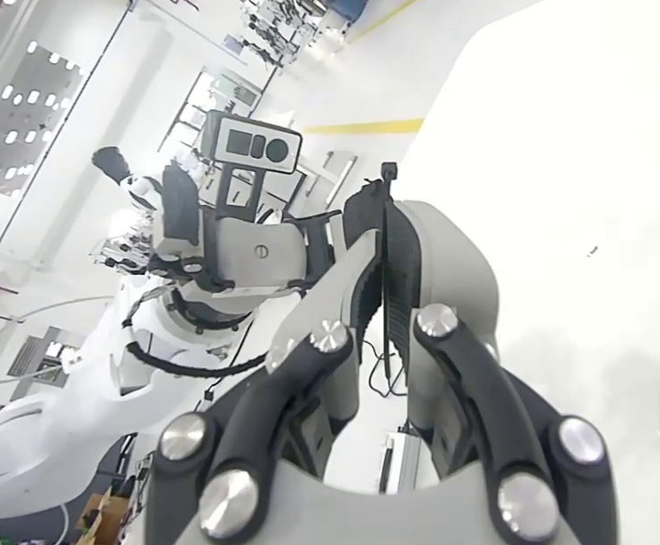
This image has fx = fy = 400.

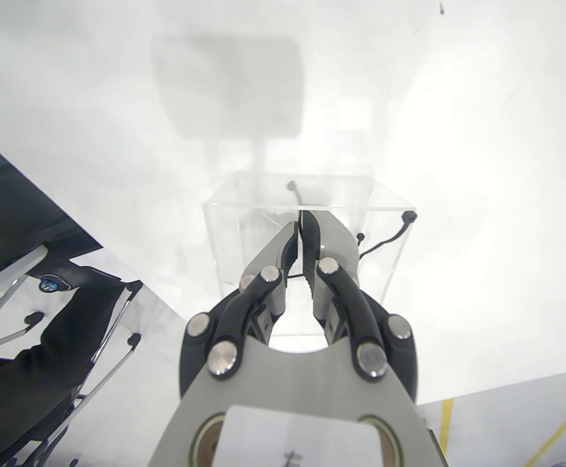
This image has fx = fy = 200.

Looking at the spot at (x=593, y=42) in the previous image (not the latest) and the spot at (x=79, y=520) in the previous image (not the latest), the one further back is the spot at (x=79, y=520) in the previous image (not the latest).
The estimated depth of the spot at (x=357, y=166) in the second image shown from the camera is 124 mm.
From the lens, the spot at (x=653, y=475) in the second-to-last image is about 254 mm away.
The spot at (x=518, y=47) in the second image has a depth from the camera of 97 mm.
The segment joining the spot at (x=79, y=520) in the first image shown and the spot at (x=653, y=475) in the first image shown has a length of 5376 mm.
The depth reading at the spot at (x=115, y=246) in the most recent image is 146 mm.
